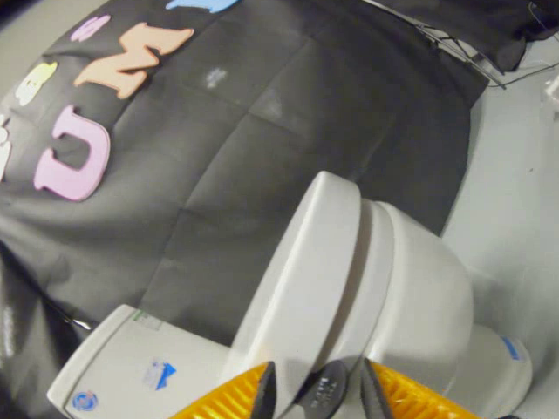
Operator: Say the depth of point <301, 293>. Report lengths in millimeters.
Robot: 138 mm
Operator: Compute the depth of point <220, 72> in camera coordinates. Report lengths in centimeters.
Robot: 72.5 cm
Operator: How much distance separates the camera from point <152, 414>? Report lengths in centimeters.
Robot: 29.7 cm
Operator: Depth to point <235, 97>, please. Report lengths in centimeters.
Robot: 72.2 cm
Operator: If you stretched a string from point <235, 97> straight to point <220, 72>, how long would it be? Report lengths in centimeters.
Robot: 11.5 cm
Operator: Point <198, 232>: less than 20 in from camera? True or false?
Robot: false
